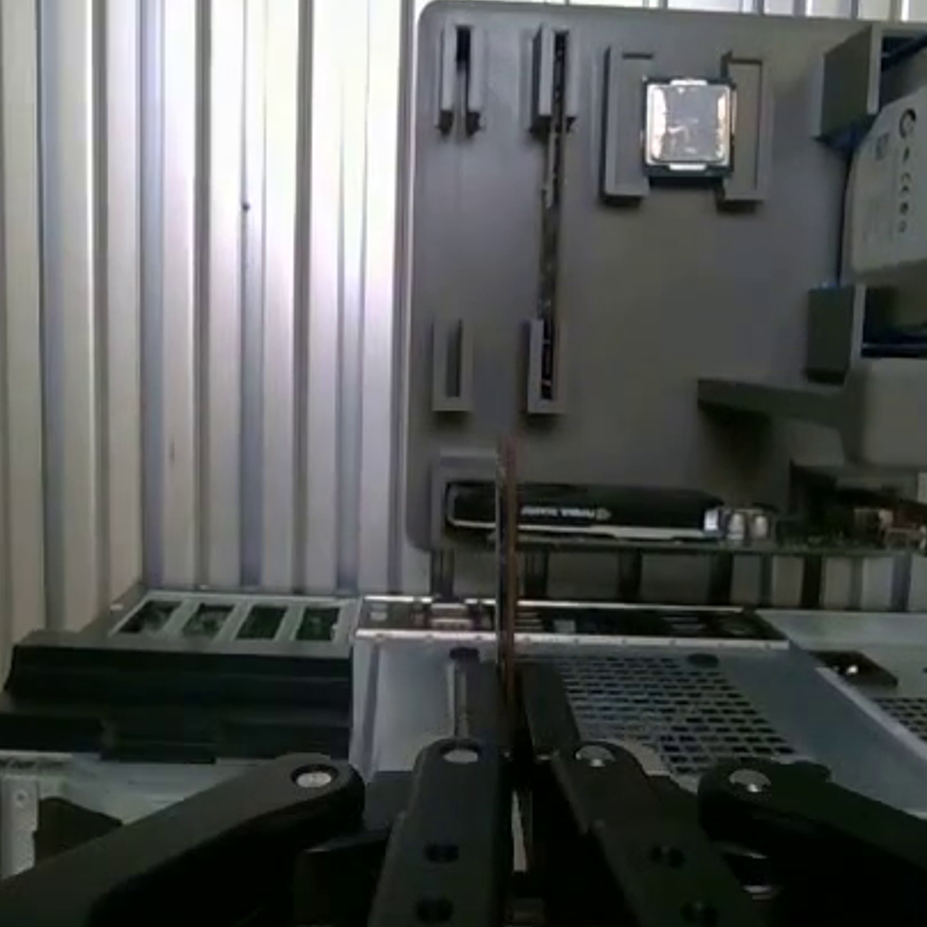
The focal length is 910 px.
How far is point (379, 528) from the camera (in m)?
0.370
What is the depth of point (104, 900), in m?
0.085
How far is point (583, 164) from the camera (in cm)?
34.9
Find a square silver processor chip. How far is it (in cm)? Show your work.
Position in the image: (687, 111)
Opposite edges: (689, 79), (689, 175)
Apparent size = 175 - 79 = 96 px
Real size ≈ 3.5 cm
Depth = focal length · real size / apparent size = 910 · 3.5 / 96 = 33.2 cm
